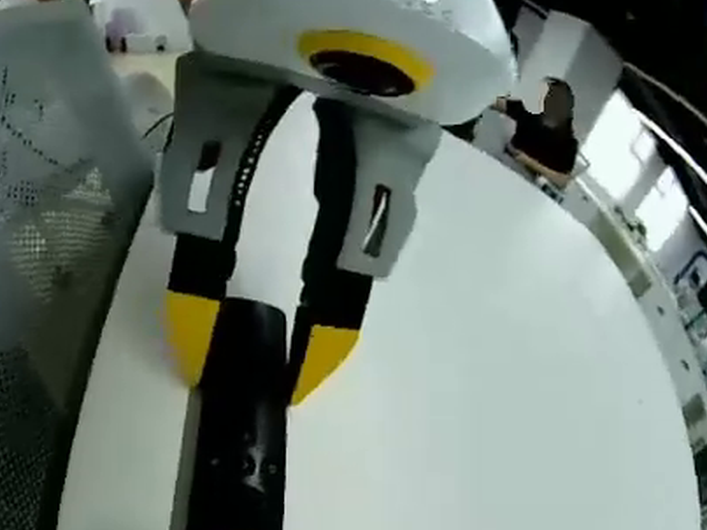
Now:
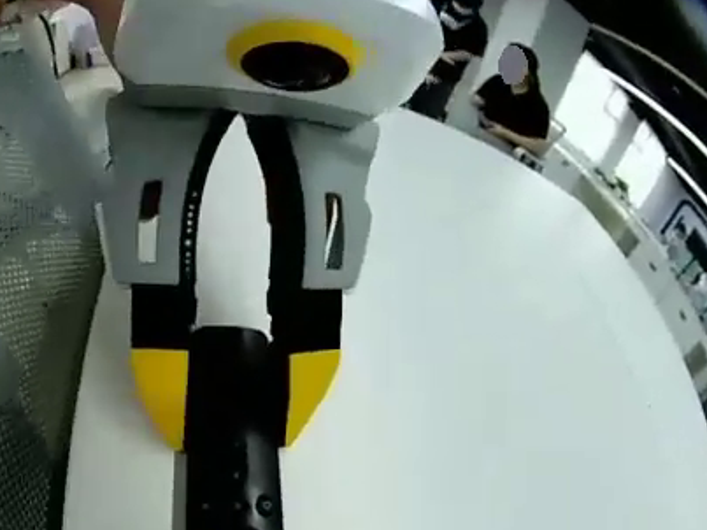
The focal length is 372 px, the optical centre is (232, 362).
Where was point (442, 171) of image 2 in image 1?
[467, 189]
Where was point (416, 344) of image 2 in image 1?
[427, 347]
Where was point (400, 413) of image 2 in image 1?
[407, 408]
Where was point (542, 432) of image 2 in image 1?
[539, 448]
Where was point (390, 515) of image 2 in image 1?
[388, 503]
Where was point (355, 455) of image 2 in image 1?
[360, 441]
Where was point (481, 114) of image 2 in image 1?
[508, 141]
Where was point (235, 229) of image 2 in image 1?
[265, 216]
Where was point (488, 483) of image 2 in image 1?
[483, 488]
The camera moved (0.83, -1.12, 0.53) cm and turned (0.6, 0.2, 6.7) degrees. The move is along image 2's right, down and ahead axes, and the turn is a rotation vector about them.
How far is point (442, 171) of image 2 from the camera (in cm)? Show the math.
Same point in image 1: (467, 189)
Lens distortion: too large to triangulate
Depth ≈ 39.8 cm
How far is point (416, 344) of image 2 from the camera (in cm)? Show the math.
Same point in image 1: (427, 347)
Lens distortion: too large to triangulate
Depth ≈ 21.3 cm
